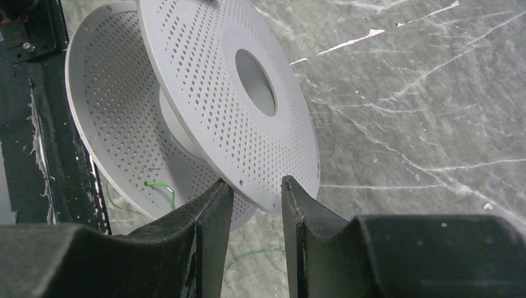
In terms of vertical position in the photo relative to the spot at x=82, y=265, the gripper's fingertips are further up.
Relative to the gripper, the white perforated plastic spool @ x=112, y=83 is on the left.
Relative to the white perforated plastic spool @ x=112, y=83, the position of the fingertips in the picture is lower.
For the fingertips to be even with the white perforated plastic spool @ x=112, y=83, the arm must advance 6.6 cm.
